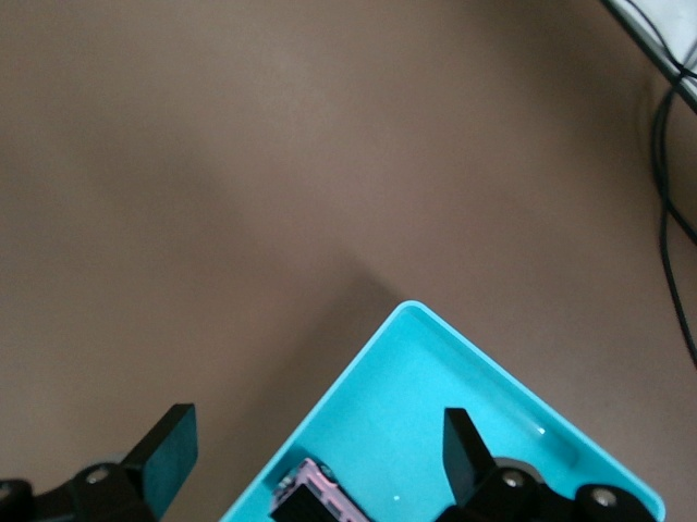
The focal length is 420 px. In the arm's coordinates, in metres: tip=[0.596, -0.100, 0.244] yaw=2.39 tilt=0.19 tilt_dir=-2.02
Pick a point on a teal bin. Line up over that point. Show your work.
Teal bin: pixel (479, 359)
Going straight down, the gripper lands at: (353, 341)
Gap right in the image ≈ 0.109 m
Gap up in the image ≈ -0.011 m
Image right, in the arm's axes = (cos(yaw), sin(yaw)) = (cos(2.39), sin(2.39)) = (-0.731, 0.683)
Image up, in the arm's axes = (-sin(yaw), cos(yaw)) = (-0.683, -0.731)
Move = gap right × image right + gap up × image up = 0.109 × (-0.731, 0.683) + (-0.011) × (-0.683, -0.731) = (-0.072, 0.082) m
Goal = tip + move = (0.596, -0.100) + (-0.072, 0.082) = (0.524, -0.018) m
Distance to move = √((-0.072)² + 0.082²) = 0.109 m
Lined up already (within 0.02 m)? 0.109 ≥ 0.02, so no
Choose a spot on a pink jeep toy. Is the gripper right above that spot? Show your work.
Pink jeep toy: pixel (326, 489)
Going straight down, the gripper lands at: (353, 341)
Gap right in the image ≈ -0.024 m
Gap up in the image ≈ -0.128 m
Image right, in the arm's axes = (cos(yaw), sin(yaw)) = (cos(2.39), sin(2.39)) = (-0.731, 0.683)
Image up, in the arm's axes = (-sin(yaw), cos(yaw)) = (-0.683, -0.731)
Move = gap right × image right + gap up × image up = -0.024 × (-0.731, 0.683) + (-0.128) × (-0.683, -0.731) = (0.105, 0.077) m
Goal = tip + move = (0.596, -0.100) + (0.105, 0.077) = (0.701, -0.023) m
Distance to move = √(0.105² + 0.077²) = 0.130 m
Lined up (within 0.02 m)? 0.130 ≥ 0.02, so no
